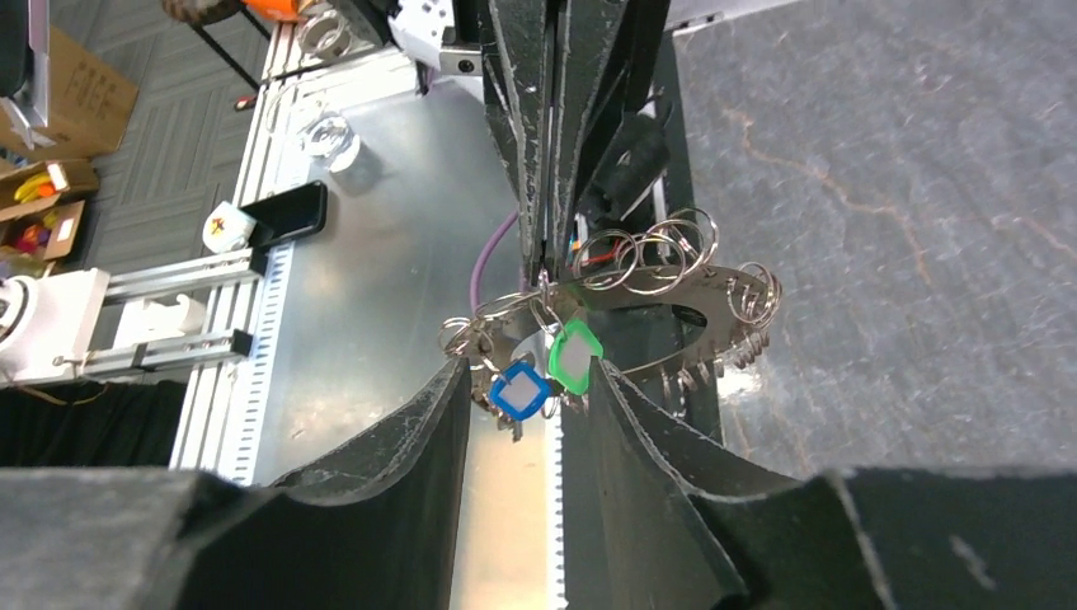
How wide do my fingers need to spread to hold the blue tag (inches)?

Around 0.7 inches

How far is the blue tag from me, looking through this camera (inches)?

Around 7.2 inches

